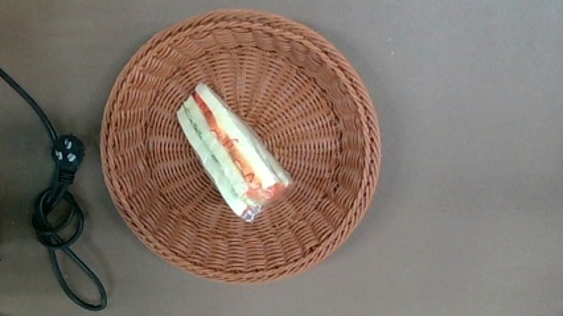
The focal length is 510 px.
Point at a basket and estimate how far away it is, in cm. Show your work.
Pixel: (336, 193)
Endpoints: (101, 146), (379, 146)
Span in the image = 379 - 101 = 278 px
Actual span ≈ 29.1 cm
Depth = focal length × actual span / span in the image = 510 × 29.1 / 278 = 53.4 cm
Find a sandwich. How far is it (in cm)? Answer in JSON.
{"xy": [231, 152], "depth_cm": 49.5}
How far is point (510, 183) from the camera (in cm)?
58.9
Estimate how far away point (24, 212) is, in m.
0.63
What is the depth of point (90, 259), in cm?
64.1
